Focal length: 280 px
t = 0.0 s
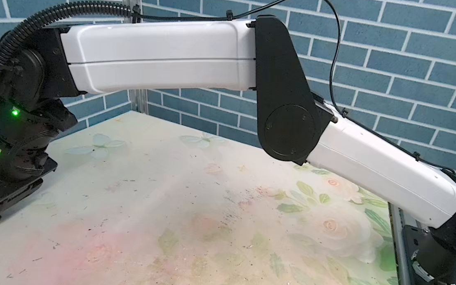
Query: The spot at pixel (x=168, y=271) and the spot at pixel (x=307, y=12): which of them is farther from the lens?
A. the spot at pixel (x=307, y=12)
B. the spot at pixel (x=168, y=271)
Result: A
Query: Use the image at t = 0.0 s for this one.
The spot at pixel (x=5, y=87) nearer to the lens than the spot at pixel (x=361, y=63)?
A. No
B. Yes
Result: B
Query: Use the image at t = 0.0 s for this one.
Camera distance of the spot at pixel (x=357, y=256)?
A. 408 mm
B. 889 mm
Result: A
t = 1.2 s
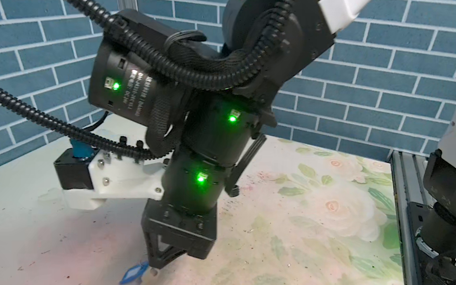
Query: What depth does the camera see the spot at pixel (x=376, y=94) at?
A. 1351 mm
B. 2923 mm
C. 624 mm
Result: C
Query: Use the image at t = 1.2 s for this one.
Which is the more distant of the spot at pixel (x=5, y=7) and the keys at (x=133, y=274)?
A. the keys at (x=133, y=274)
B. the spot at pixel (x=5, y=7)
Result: B
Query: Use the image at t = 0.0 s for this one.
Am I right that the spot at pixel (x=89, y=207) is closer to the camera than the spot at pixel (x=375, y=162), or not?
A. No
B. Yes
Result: A
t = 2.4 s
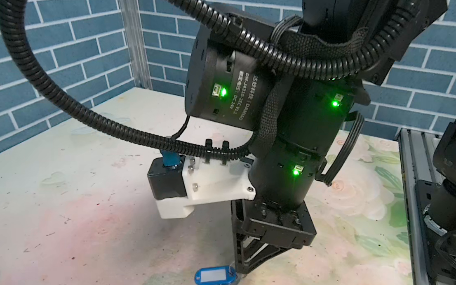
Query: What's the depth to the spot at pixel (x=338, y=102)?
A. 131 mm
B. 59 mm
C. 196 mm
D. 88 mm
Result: C
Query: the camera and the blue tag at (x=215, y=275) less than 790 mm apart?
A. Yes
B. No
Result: A
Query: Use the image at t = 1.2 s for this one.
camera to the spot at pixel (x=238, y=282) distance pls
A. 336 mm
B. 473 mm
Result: A
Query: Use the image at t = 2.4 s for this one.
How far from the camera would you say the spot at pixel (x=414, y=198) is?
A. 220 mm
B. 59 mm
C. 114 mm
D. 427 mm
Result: D
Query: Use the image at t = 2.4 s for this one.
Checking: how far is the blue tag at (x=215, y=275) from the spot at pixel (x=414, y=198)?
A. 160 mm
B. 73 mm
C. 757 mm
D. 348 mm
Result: D
